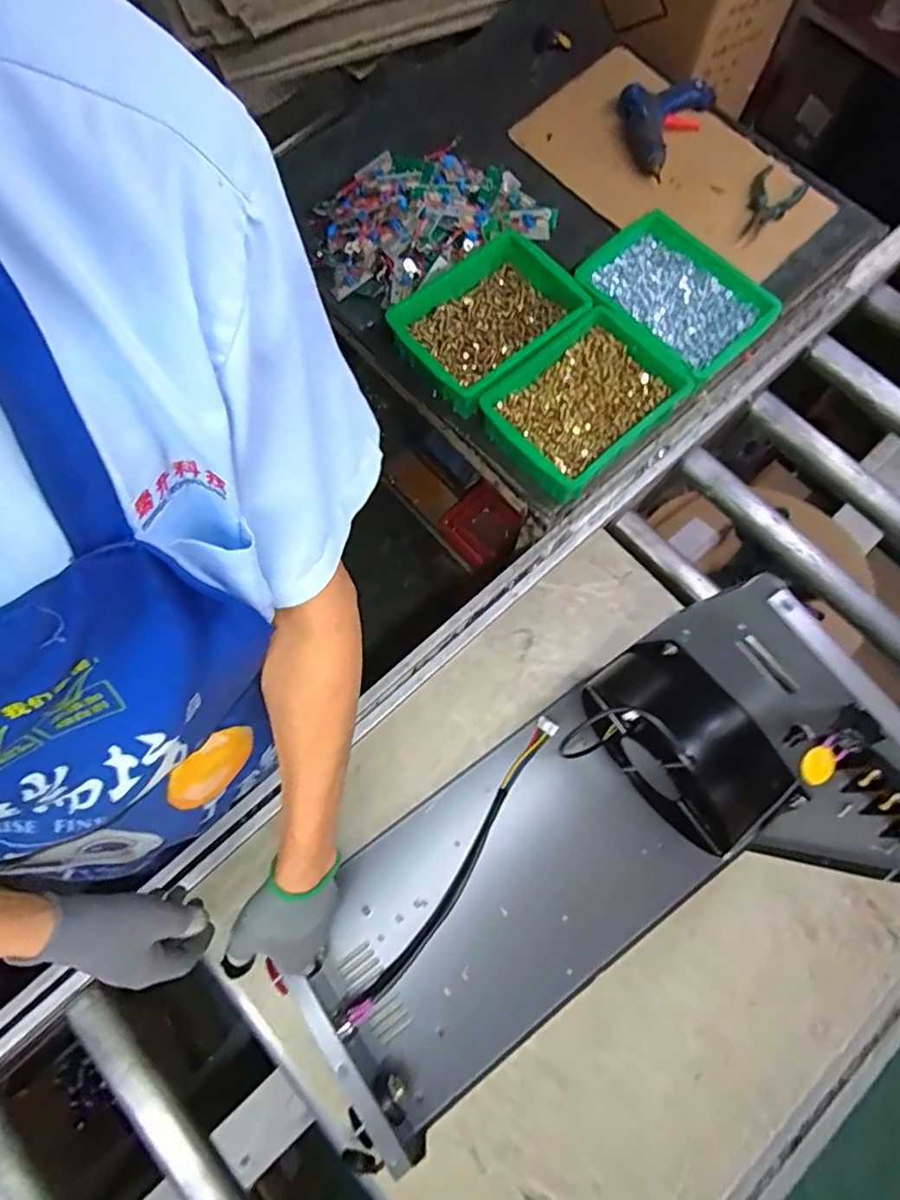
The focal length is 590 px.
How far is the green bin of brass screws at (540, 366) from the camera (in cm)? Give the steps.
Endpoints: (513, 462), (652, 338)
Actual size ≈ 26.4 cm
Size in the image = √((652 − 513)² + (462 − 338)²) = 186 px
Distance = focal length × actual size ÷ size in the image = 590 × 26.4 ÷ 186 = 83.7 cm
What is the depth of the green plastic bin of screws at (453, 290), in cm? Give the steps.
Endpoints: (422, 370), (550, 257)
Actual size ≈ 25.3 cm
Size in the image = √((550 − 422)² + (370 − 257)²) = 171 px
Distance = focal length × actual size ÷ size in the image = 590 × 25.3 ÷ 171 = 87.3 cm
